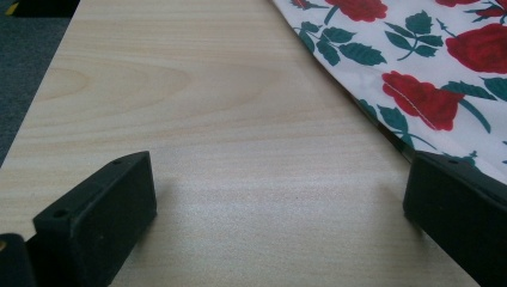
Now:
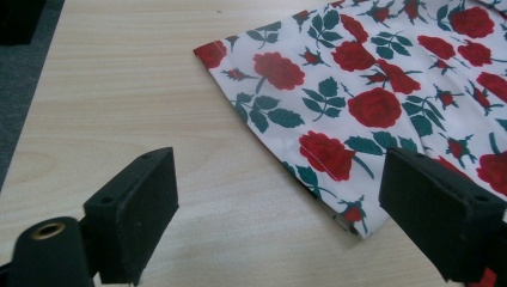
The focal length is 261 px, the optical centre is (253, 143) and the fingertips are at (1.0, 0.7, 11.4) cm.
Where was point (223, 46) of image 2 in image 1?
out of view
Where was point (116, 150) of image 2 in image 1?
[155, 73]
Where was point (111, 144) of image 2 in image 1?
[150, 67]
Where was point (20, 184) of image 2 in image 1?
[50, 100]
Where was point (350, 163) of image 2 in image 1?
[456, 109]
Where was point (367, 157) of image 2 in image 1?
[482, 103]
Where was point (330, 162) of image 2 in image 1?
[426, 105]
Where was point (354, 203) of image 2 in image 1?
[463, 159]
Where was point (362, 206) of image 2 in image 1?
[476, 163]
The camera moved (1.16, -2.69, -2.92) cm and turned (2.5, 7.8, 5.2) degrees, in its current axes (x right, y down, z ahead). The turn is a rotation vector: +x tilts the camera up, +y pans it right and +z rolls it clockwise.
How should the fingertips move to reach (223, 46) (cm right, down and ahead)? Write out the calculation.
In image 1: out of view, so can't triangulate
Depth by eye ~ 19.2 cm
Right of the camera = (x - centre x) * depth / focal length = (223 - 253) * 19.2 / 261 = -2.2 cm
Down from the camera = (y - centre y) * depth / focal length = (46 - 143) * 19.2 / 261 = -7.1 cm
Offset = (right, down, depth) - fingertips = (-2.2, -7.1, 19.2) - (1.0, 0.7, 11.4) = (-3.2, -7.8, 7.8) cm
Would the fingertips close on that exact spot? no
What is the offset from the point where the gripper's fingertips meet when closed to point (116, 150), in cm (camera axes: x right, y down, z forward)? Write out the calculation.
In image 1: (155, 73)
Lens distortion: small
Corrected for the turn = (155, 73) rotated by (-2.5, -7.8, -5.2) degrees = (107, 92)
Shift in y = 92 - 150 = -58 px
Pixels from centre = 92 - 143 = -51 px
Depth = (focal length * move down - pixels from centre * move ahead) / shift = (261 * (-2.69) - (-51) * (-2.92)) / (-58) = (-702.09 - 148.92) / (-58) = -851.01 / (-58) = 14.7 cm
Right of the camera = (x - centre x) * depth / focal length = (116 - 253) * 14.7 / 261 = -7.7 cm
Down from the camera = (y - centre y) * depth / focal length = (150 - 143) * 14.7 / 261 = 0.4 cm
Offset = (right, down, depth) - fingertips = (-7.7, 0.4, 14.7) - (1.0, 0.7, 11.4) = (-8.7, -0.3, 3.3) cm
Would the fingertips close on that exact spot? no
